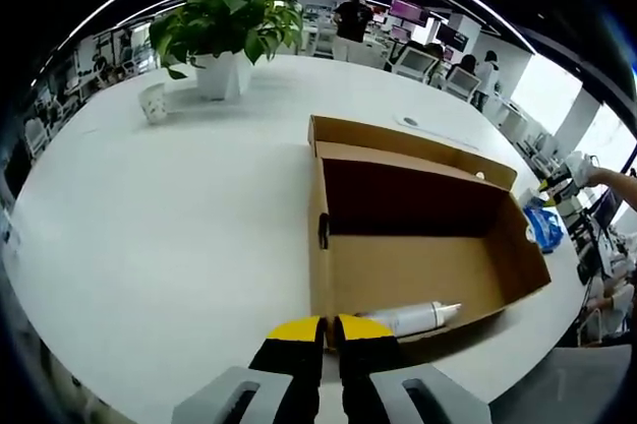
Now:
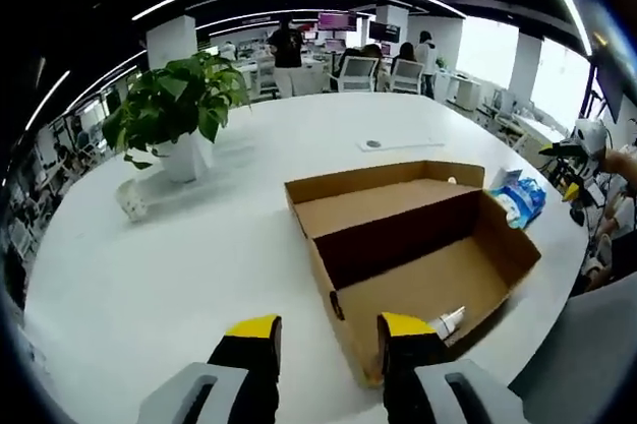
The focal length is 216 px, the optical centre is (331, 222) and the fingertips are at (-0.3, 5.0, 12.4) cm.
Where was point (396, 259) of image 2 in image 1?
[402, 227]
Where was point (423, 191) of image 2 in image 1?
[450, 170]
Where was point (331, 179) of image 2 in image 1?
[360, 127]
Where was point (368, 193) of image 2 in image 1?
[394, 155]
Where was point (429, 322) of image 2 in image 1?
[418, 306]
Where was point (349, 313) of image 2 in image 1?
[334, 253]
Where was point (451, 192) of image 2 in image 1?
[478, 180]
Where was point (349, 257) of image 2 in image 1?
[354, 198]
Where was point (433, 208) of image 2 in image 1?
[456, 185]
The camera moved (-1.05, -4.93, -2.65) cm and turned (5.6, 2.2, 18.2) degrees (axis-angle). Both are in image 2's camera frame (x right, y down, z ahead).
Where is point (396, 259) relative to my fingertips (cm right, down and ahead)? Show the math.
Match in image 1: (402, 227)
Lens distortion: too large to triangulate
Depth ≈ 30.0 cm
Right of the camera ≈ 9.5 cm
Down from the camera ≈ 5.5 cm
From the fingertips = (right, down, depth) − fingertips = (9.5, 5.5, 30.0) − (-0.3, 5.0, 12.4) = (9.8, 0.5, 17.6) cm
Is that point where the fingertips would close? no
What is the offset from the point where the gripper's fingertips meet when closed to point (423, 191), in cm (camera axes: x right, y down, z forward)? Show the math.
Match in image 1: (450, 170)
Lens distortion: too large to triangulate
Depth ≈ 31.7 cm
Right of the camera ≈ 14.7 cm
Down from the camera ≈ -4.8 cm
From the fingertips = (right, down, depth) − fingertips = (14.7, -4.8, 31.7) − (-0.3, 5.0, 12.4) = (15.0, -9.8, 19.3) cm
Is that point where the fingertips would close? no
